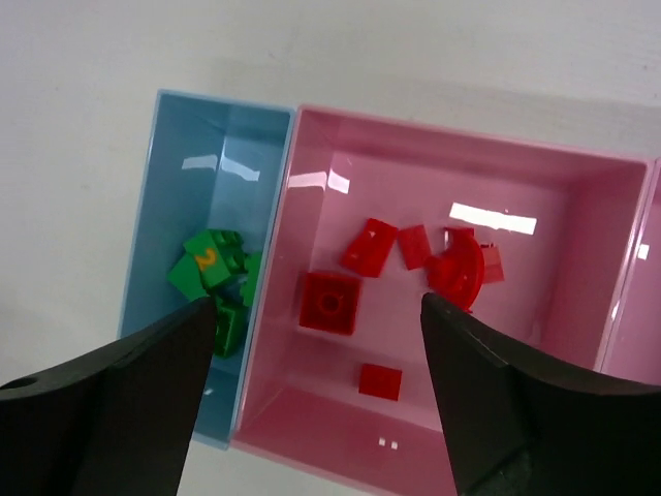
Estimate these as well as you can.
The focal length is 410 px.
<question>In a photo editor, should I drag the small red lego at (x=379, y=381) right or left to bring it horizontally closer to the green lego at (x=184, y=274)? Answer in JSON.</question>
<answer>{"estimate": "left"}</answer>
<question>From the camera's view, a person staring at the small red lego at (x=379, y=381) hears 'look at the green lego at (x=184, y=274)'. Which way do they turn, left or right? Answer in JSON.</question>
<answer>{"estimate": "left"}</answer>
